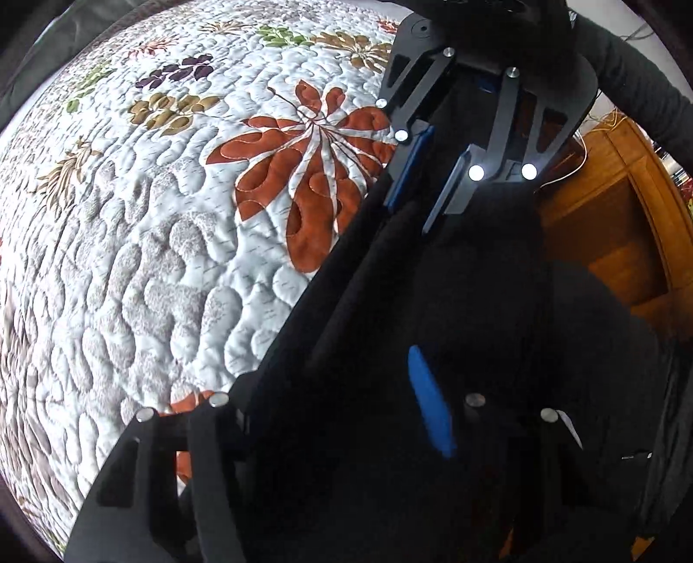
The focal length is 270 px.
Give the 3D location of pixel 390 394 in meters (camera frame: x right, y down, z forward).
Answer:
(0.022, 0.054, 0.116)

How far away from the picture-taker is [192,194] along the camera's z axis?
14.2 cm

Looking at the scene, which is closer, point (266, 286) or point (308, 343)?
point (308, 343)

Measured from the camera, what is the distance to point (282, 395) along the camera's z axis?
0.101 m

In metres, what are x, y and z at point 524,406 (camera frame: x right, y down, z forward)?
(0.110, 0.075, 0.119)

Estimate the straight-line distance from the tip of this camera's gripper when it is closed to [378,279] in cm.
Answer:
4.1

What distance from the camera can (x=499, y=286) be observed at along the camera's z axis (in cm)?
14.8

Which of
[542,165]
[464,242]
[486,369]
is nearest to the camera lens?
[542,165]

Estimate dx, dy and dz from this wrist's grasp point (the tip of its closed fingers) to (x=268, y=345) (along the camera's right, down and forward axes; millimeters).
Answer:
(-41, 0, 7)

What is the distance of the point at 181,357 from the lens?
119mm

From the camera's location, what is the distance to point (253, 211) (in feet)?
0.497

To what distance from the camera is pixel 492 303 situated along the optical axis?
142 mm

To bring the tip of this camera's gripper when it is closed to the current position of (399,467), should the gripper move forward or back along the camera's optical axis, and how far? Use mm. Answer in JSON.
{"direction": "back", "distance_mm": 33}

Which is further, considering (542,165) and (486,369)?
(486,369)

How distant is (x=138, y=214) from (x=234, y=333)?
0.101m

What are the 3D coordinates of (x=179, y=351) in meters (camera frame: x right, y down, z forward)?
(-0.089, 0.037, 0.119)

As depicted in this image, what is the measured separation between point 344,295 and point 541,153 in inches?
5.03

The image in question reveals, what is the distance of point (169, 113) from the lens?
0.504 ft

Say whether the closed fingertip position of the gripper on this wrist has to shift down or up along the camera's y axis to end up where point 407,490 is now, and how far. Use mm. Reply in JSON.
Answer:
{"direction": "down", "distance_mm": 59}

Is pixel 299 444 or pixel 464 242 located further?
pixel 464 242

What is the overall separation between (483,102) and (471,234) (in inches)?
10.06

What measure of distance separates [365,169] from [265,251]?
101 millimetres

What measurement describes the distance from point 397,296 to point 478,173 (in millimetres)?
80

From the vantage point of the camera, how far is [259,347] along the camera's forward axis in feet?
0.444

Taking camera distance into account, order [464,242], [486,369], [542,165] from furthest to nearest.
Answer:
[464,242]
[486,369]
[542,165]

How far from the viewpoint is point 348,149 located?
188 mm

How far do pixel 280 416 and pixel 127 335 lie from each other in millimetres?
100
